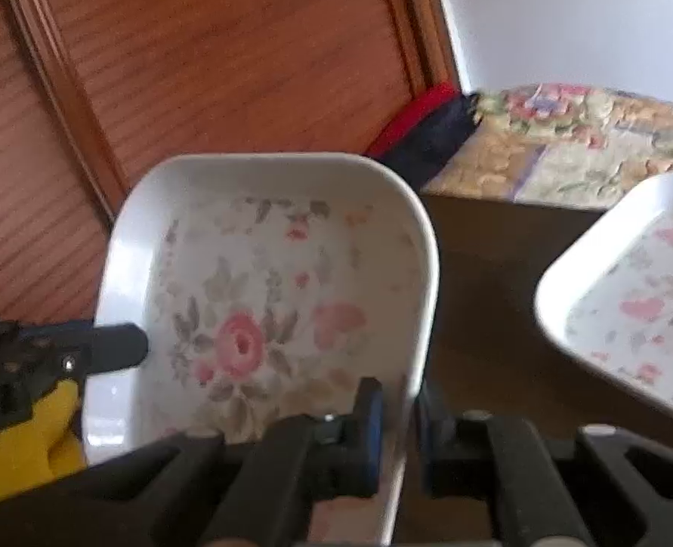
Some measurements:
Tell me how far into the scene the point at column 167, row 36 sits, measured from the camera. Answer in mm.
732 mm
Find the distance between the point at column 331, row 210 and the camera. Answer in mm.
177 mm
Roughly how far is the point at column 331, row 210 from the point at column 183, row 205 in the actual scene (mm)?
66 mm
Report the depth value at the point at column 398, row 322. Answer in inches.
6.1 in
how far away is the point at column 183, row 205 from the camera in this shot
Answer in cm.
21.0 cm
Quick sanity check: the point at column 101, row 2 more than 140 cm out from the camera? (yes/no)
no
